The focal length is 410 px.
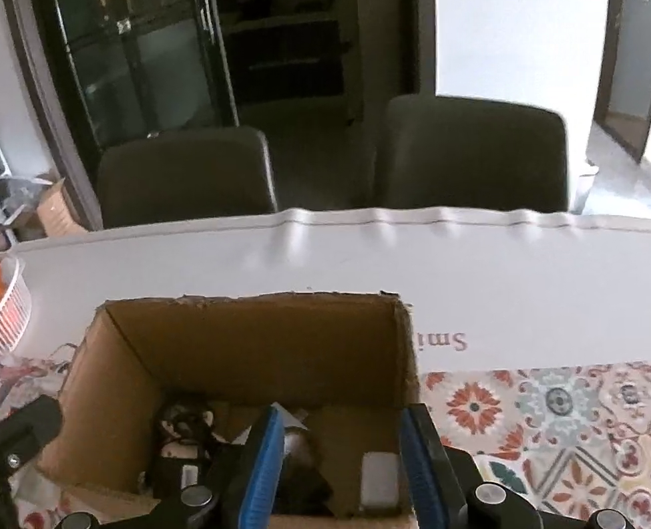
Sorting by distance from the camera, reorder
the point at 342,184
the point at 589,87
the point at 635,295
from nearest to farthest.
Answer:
the point at 635,295
the point at 589,87
the point at 342,184

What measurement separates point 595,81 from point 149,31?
1.620 meters

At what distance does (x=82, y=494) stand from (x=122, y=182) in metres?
0.645

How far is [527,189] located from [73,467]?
31.53 inches

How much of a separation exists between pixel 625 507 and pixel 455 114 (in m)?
0.677

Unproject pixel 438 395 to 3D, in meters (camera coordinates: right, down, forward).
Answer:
(0.109, 0.124, 0.372)

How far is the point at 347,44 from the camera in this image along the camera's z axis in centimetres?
140.1

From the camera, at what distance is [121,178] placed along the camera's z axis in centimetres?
70.0

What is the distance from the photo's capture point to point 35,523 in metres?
0.283

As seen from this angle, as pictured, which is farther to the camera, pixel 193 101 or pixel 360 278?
pixel 193 101

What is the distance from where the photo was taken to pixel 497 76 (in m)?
1.195

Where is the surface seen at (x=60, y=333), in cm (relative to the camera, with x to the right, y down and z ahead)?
(-38.1, 8.7, 49.6)

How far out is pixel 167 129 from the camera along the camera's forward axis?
60.89 inches

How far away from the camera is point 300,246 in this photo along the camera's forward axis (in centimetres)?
57.4

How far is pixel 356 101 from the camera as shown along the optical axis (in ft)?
5.076

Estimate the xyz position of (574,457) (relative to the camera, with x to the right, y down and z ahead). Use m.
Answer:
(0.229, 0.170, 0.296)

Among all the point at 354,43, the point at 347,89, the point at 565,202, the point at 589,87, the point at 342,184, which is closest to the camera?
the point at 565,202

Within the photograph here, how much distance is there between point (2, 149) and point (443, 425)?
209.6 cm

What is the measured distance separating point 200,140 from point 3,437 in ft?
2.078

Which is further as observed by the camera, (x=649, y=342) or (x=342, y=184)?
(x=342, y=184)

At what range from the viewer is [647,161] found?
2155mm

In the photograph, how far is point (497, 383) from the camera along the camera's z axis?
371 millimetres

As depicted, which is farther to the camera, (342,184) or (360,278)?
(342,184)
